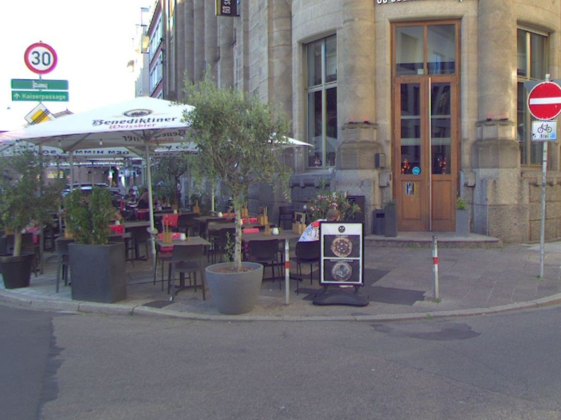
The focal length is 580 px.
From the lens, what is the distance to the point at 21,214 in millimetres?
9662

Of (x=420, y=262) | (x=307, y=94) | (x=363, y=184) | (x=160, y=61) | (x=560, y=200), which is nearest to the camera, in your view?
(x=420, y=262)

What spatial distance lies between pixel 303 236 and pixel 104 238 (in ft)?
10.6

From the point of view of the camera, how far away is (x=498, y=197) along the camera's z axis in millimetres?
13168

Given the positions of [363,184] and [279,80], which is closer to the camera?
[363,184]

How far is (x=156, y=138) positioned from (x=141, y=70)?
6133cm

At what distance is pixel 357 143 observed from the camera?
13.9 metres

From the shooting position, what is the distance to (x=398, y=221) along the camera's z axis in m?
13.3

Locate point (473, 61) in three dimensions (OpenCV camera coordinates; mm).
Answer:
(4690, -3483, 13623)

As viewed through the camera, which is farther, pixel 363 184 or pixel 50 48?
pixel 363 184

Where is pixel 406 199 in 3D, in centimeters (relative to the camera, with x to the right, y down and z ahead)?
(318, -25, 1422)

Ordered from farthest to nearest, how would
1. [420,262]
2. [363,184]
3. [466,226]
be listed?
[363,184] > [466,226] > [420,262]

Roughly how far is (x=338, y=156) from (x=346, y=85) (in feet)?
5.60

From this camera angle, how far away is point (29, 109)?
35.2ft

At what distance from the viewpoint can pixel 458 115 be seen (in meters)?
13.9

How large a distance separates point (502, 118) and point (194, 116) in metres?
8.91

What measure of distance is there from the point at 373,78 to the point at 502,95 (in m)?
3.09

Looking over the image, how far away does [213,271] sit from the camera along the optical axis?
754cm

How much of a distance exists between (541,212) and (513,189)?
1630 mm

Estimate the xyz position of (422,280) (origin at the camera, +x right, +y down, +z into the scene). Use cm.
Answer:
(231, 110, 928)

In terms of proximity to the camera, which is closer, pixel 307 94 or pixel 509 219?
pixel 509 219

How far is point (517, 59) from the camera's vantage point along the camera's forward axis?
13.8 meters

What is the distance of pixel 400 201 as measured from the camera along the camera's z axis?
1422 cm
